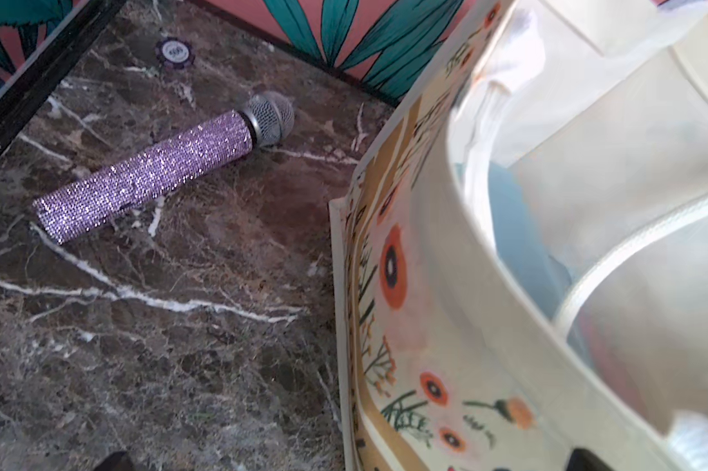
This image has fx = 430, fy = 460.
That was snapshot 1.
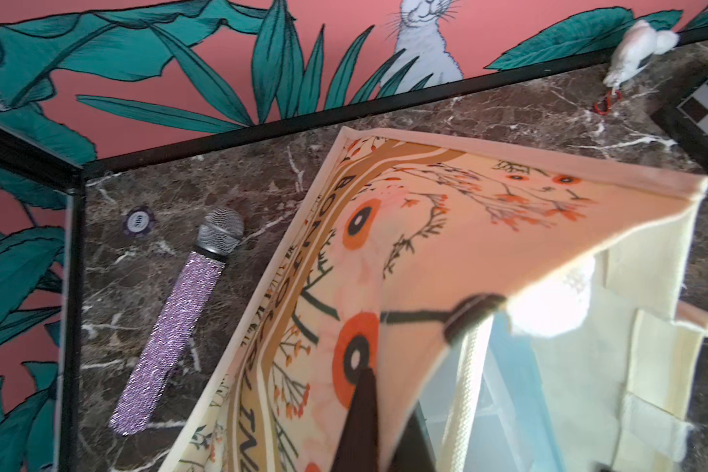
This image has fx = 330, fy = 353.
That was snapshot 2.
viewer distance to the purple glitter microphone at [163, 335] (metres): 0.37
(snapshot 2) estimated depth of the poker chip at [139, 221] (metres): 0.44
